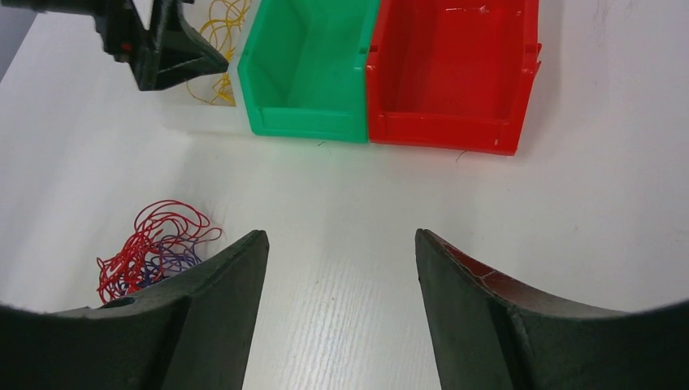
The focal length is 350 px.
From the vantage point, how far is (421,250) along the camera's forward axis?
140 mm

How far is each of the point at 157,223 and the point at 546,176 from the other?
0.389m

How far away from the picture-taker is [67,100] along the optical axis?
0.511 meters

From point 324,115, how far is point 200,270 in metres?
0.237

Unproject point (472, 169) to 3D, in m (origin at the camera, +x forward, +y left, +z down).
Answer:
(0.306, -0.113, -0.024)

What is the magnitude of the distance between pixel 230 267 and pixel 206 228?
11.33 inches

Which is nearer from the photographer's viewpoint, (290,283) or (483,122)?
(483,122)

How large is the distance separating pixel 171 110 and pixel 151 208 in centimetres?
11.4

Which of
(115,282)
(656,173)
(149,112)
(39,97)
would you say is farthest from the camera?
(39,97)

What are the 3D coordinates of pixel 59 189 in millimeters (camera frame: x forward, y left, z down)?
(455, 370, -9)

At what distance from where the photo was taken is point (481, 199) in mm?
296

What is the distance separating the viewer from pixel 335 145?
354 mm

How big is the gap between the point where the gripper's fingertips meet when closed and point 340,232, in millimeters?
174

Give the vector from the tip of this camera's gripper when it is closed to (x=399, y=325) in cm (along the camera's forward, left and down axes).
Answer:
(13.4, -4.7, 8.8)

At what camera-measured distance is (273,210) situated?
1.152 ft

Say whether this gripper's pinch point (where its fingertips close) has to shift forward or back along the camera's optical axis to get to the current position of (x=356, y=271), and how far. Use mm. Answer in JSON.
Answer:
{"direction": "forward", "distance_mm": 158}

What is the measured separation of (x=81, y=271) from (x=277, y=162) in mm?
264

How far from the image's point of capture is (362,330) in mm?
290

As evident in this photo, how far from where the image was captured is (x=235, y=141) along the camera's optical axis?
39.3 cm

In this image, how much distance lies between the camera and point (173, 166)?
0.409 meters

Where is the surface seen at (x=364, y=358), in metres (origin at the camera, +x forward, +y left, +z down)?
(0.283, -0.018, 0.131)

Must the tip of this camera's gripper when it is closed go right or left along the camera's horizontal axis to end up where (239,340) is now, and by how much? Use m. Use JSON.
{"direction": "left", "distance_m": 0.031}

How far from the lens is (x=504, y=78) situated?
12.04 inches

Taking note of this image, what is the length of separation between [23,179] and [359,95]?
50.0 cm

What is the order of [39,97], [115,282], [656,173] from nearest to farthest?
[656,173] → [115,282] → [39,97]

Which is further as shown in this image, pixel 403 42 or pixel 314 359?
pixel 403 42

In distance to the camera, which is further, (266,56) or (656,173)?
(266,56)
